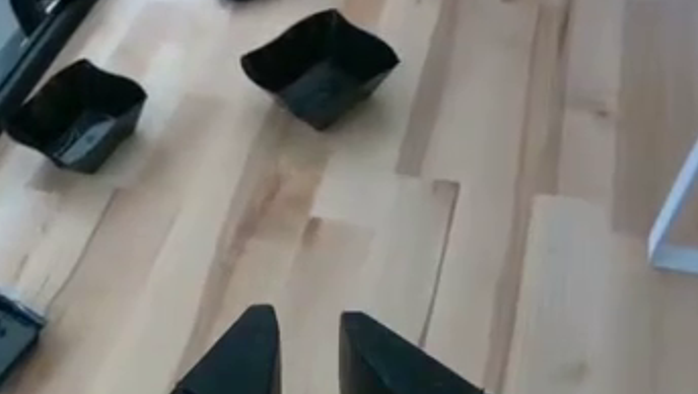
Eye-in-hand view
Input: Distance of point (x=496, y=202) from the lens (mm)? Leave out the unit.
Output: 421
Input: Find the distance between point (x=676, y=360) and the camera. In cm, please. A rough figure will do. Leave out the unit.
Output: 35
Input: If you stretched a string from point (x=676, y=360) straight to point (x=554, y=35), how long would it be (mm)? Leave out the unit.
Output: 254
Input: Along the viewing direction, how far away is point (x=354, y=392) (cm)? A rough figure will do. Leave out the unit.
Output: 9
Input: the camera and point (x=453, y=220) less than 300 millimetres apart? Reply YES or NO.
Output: NO
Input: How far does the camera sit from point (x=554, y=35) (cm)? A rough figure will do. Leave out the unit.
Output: 51
